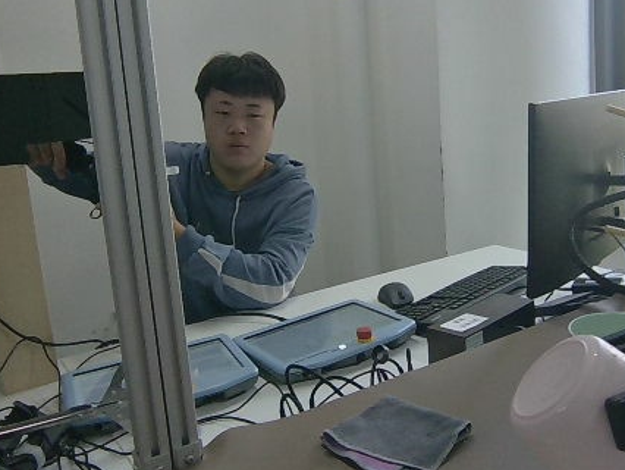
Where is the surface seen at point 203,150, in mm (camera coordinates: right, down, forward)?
(-266, -207, 1682)

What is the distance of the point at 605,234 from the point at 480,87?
4.493 ft

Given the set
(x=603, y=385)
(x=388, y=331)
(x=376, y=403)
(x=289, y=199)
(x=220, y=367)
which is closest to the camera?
(x=603, y=385)

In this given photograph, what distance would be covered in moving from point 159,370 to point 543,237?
64.1 centimetres

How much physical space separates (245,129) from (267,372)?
0.591m

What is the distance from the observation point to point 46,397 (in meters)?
1.204

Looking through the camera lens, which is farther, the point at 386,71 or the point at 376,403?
the point at 386,71

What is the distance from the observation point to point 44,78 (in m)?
1.183

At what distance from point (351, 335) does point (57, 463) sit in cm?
53.1

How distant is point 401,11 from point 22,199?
5.447 feet

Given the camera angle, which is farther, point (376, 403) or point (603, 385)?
point (376, 403)

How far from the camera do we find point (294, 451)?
759 millimetres

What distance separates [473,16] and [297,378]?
1747 mm

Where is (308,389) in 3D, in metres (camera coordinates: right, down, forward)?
(-0.005, 0.244, 1.096)

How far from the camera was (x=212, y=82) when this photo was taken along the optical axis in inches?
60.54

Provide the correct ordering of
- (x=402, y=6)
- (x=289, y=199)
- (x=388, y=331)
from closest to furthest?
1. (x=388, y=331)
2. (x=289, y=199)
3. (x=402, y=6)

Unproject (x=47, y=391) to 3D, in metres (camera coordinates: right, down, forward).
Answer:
(-0.455, 0.268, 1.226)

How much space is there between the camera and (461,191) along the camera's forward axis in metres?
2.535

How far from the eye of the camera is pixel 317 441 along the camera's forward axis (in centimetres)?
77.6

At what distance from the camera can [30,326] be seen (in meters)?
1.233

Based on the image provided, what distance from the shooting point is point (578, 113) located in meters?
1.094

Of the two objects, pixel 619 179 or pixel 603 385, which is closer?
pixel 603 385

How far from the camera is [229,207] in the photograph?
1620 millimetres
